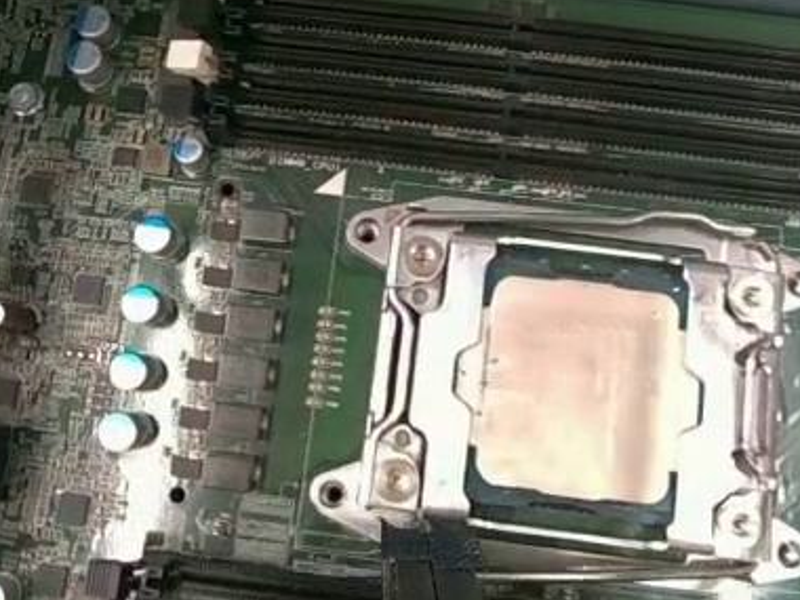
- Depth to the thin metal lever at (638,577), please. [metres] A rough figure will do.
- 0.17 metres
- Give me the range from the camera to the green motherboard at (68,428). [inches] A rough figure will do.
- 7 inches
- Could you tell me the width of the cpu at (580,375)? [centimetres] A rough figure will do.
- 4 centimetres
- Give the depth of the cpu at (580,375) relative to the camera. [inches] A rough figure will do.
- 7 inches
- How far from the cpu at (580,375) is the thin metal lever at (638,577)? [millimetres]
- 42 millimetres
